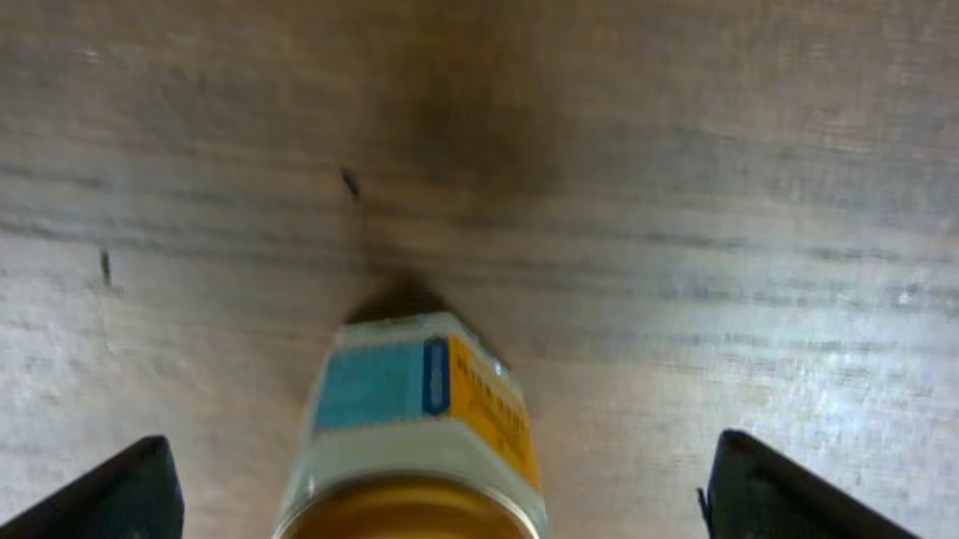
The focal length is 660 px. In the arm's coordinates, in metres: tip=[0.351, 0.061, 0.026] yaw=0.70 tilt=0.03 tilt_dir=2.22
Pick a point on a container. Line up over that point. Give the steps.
Container: at (414, 511)
Where the gripper would land: (441, 469)
Offset right in the picture ≈ -0.003 m
Offset up in the picture ≈ 0.003 m
Picture right, in the arm's axes = (cos(yaw), sin(yaw)) = (cos(0.70), sin(0.70)) = (0.765, 0.644)
Picture up, in the arm's axes = (-sin(yaw), cos(yaw)) = (-0.644, 0.765)
Move = offset right * picture right + offset up * picture up = -0.003 * (0.765, 0.644) + 0.003 * (-0.644, 0.765) = (-0.004, 0.000) m
Goal = tip + move = (0.351, 0.061) + (-0.004, 0.000) = (0.347, 0.061) m
Distance to move = sqrt((-0.004)^2 + 0.000^2) = 0.004 m
Lined up to begin with (within 0.02 m)? 0.004 < 0.02, so yes
